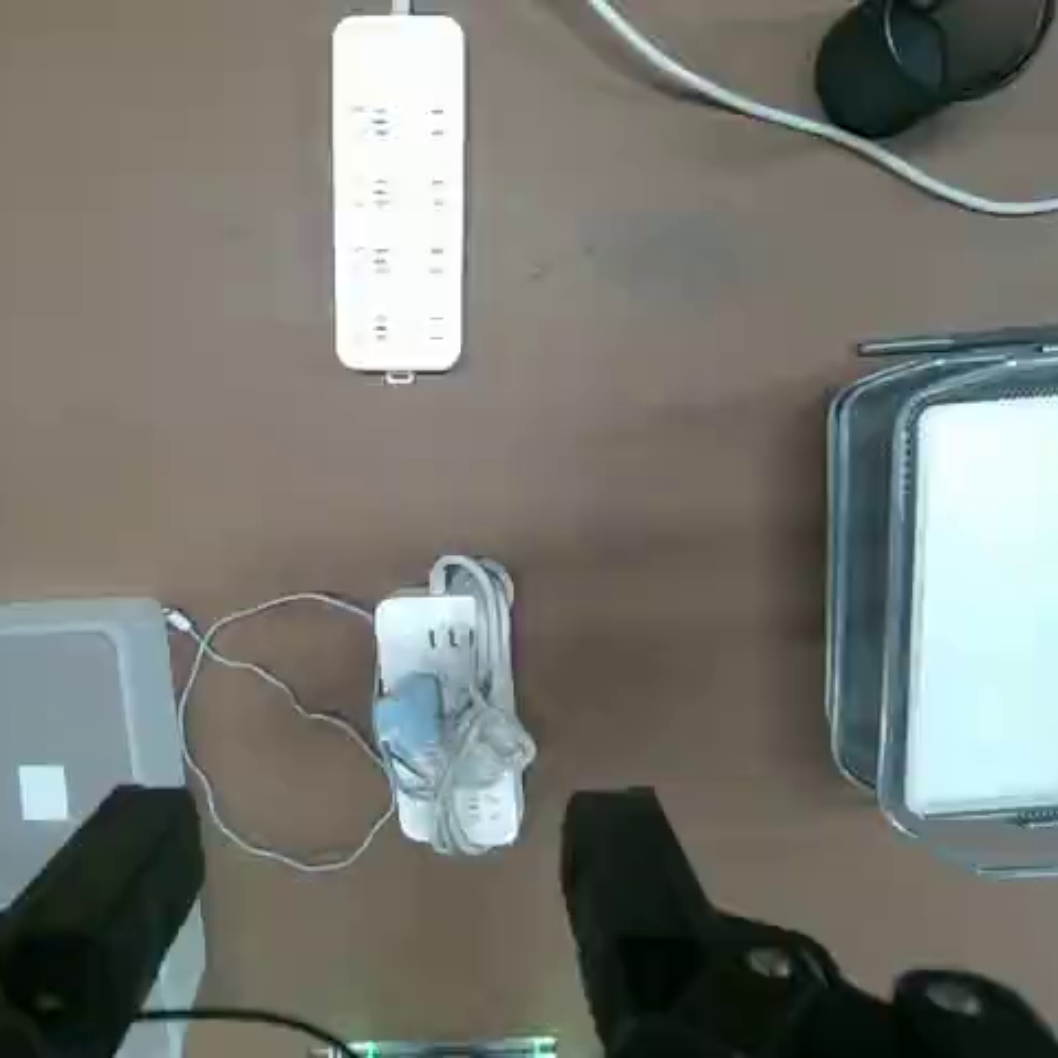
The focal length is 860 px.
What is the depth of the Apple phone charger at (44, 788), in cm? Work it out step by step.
True size: about 4.4 cm
Opposite edges: (44, 765), (44, 821)
Size in the image = 821 - 765 = 56 px
Depth = focal length * true size / size in the image = 860 * 4.4 / 56 = 67.6 cm
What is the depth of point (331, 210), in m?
0.556
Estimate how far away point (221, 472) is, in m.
0.591
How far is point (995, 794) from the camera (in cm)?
45.2
